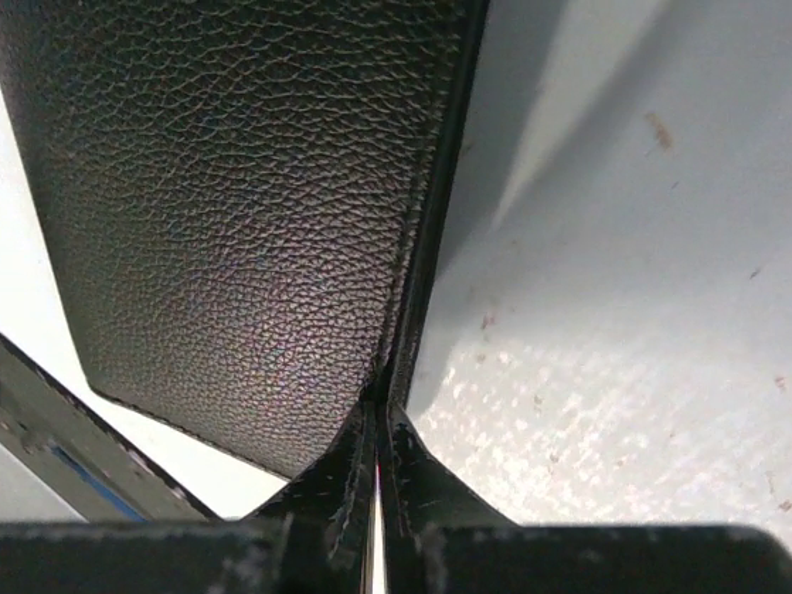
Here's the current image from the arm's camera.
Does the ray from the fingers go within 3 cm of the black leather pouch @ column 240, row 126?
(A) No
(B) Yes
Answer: A
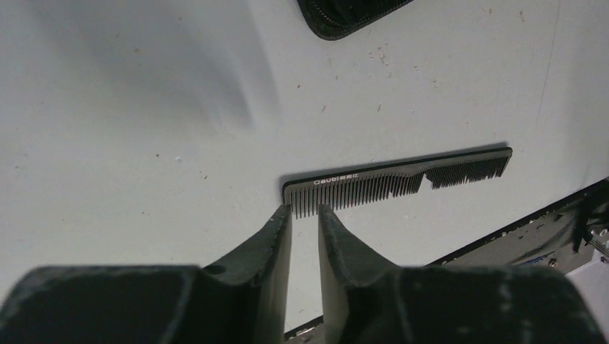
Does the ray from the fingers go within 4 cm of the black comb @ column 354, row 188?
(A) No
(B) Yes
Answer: A
